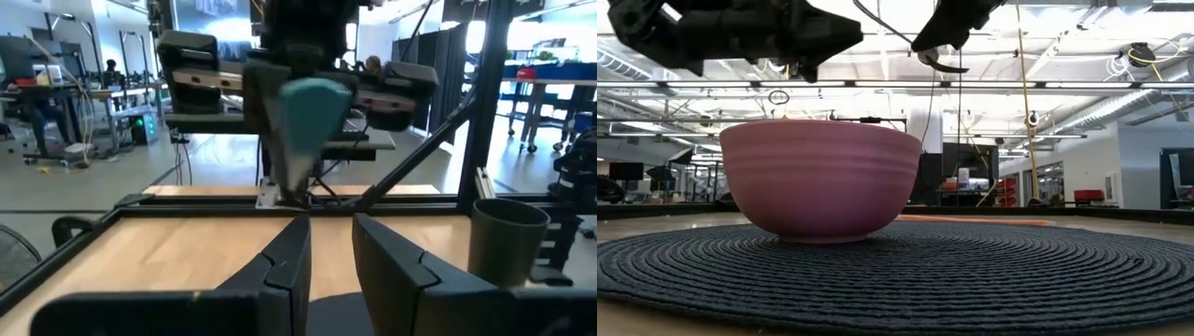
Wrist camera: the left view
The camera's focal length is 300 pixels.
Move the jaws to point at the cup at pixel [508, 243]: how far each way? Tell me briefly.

Move 8.8 in right and 5.4 in down.

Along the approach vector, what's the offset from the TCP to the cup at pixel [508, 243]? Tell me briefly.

7.6 in or so.

